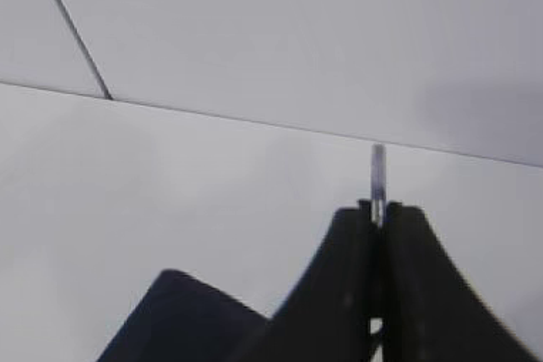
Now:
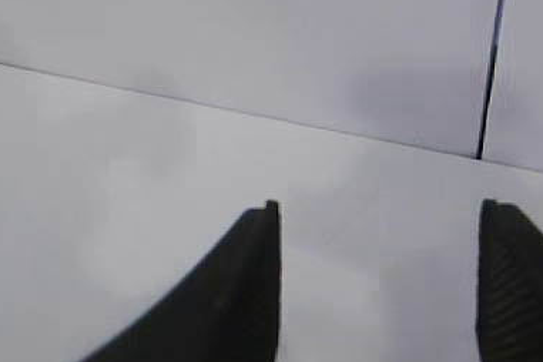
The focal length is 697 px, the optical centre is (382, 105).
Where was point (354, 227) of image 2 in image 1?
[516, 254]
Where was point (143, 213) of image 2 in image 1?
[310, 245]
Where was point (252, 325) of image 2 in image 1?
on the gripper
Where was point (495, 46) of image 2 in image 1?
out of view
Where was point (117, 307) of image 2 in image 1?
hidden
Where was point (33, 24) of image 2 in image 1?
[193, 70]
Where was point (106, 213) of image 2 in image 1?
[276, 245]
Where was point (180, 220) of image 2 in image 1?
hidden
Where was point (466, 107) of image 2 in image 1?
out of view
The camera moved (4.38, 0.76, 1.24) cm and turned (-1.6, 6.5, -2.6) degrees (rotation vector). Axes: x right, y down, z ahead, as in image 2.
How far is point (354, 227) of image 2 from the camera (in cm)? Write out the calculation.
Same point in image 1: (516, 254)
Lens distortion: small
Without the rotation = (516, 254) rotated by (1.6, -6.5, 2.6) degrees = (429, 236)
Parallax in x = 429 − 354 = 75 px
Pixels from centre = 429 − 382 = 47 px
Depth = (focal length × move right − pixels from centre × move ahead) ÷ parallax = (697 × 4.38 − 47 × 1.24) ÷ 75 = (3052.86 − 58.28) ÷ 75 = 2994.58 ÷ 75 = 39.9 cm
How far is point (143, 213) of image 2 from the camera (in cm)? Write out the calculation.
Same point in image 1: (310, 245)
Lens distortion: small
Without the rotation = (310, 245) rotated by (1.6, -6.5, 2.6) degrees = (223, 222)
Parallax in x = 223 − 143 = 80 px
Pixels from centre = 223 − 382 = -159 px
Depth = (focal length × move right − pixels from centre × move ahead) ÷ parallax = (697 × 4.38 − (-159) × 1.24) ÷ 80 = (3052.86 − (-197.16)) ÷ 80 = 3250.02 ÷ 80 = 40.6 cm
